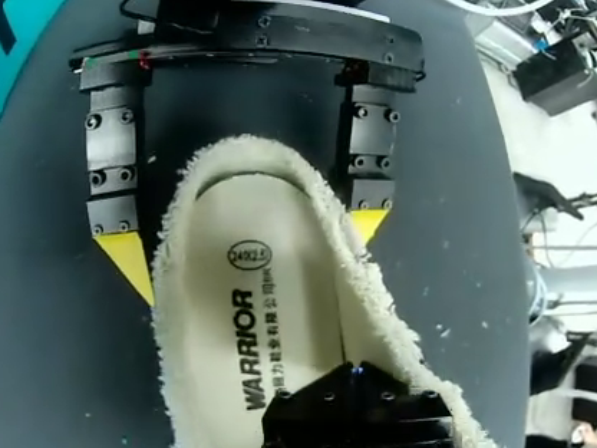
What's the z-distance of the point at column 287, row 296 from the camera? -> 11.9 centimetres.
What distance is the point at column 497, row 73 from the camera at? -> 148.7 centimetres.
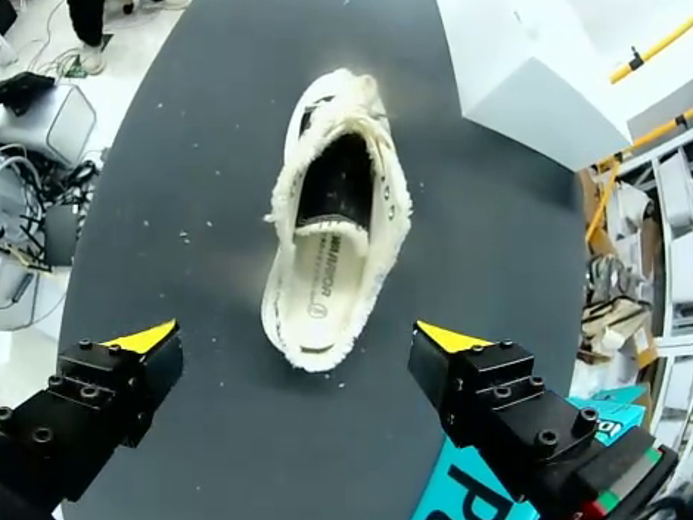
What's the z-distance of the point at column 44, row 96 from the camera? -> 49.4 centimetres.
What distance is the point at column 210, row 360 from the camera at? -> 23.8 centimetres.
